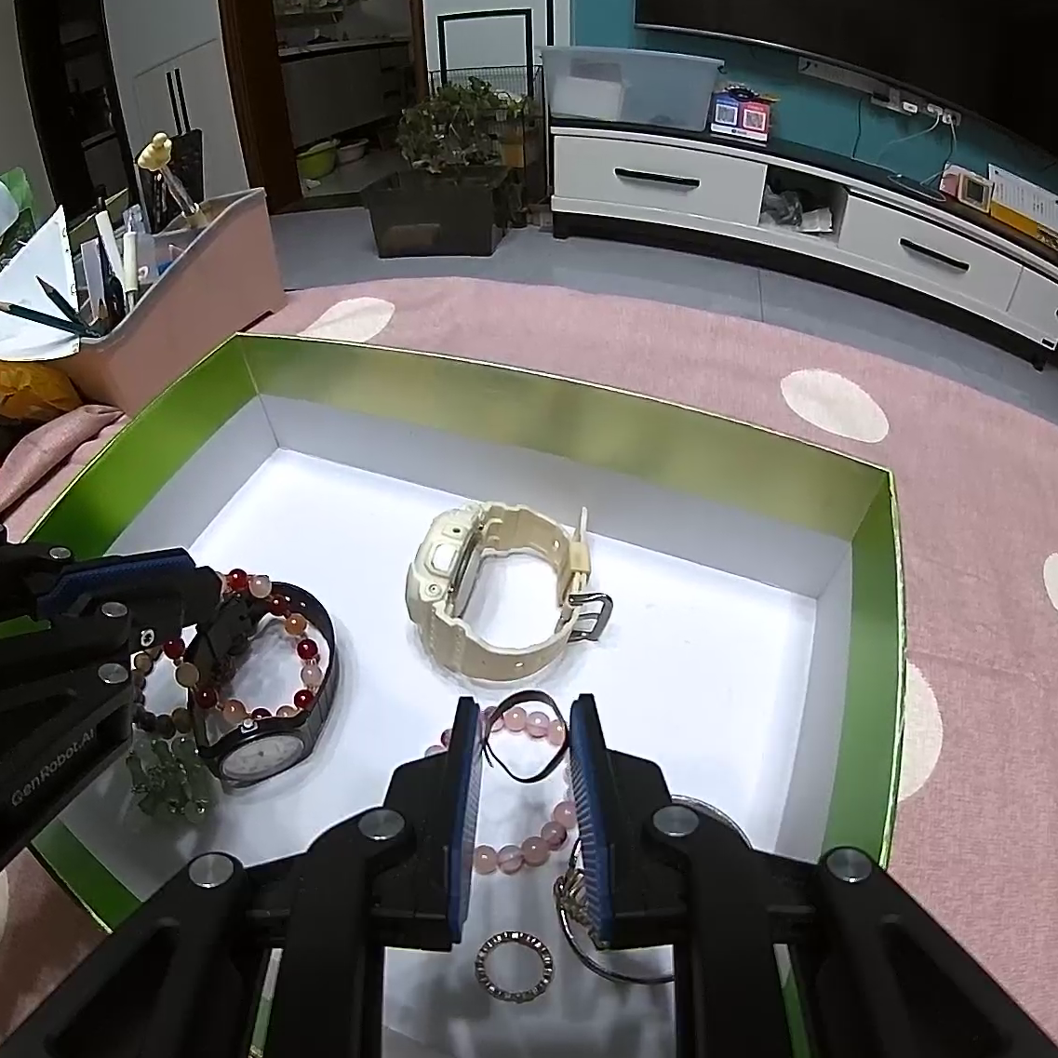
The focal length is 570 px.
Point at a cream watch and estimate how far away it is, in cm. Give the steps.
Position in the image: (473, 532)
Opposite edges: (410, 614), (589, 564)
Span in the image = √((589 − 410)² + (614 − 564)²) = 186 px
Actual span ≈ 6.4 cm
Depth = focal length × actual span / span in the image = 570 × 6.4 / 186 = 19.6 cm
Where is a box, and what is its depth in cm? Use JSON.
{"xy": [747, 662], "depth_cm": 19.8}
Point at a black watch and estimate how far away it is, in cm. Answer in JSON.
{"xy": [261, 746], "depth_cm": 15.9}
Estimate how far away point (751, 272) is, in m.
1.430
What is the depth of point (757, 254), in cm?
140.9
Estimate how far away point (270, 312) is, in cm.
39.4
